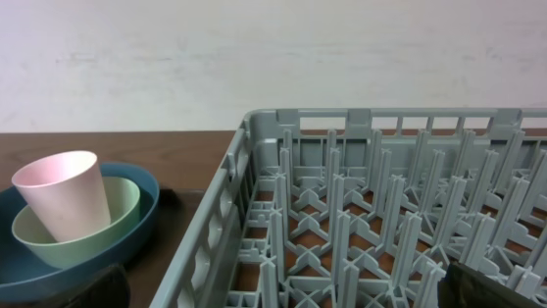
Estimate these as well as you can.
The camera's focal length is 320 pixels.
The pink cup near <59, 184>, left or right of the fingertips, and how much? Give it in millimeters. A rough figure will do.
left 205
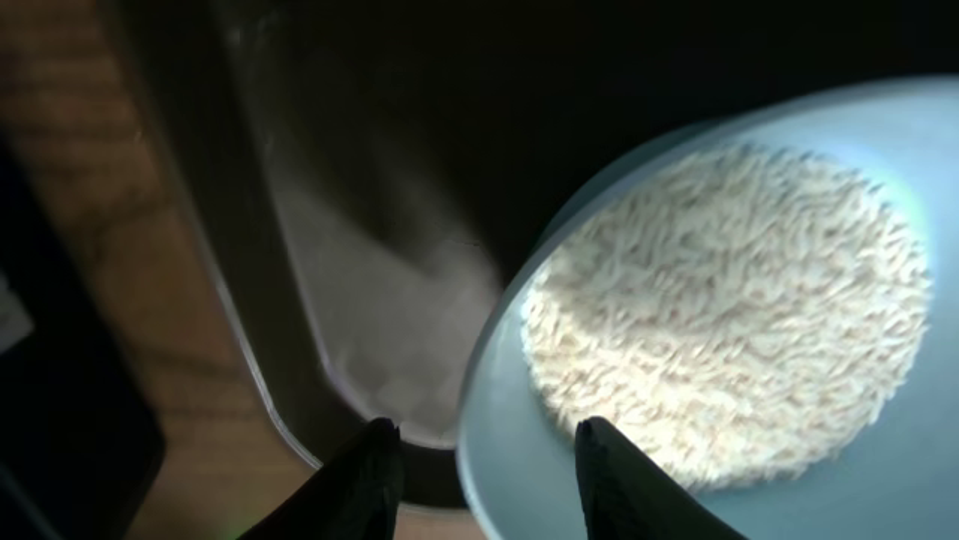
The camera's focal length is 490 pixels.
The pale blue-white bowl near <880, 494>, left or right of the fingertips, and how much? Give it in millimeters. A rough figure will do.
right 98
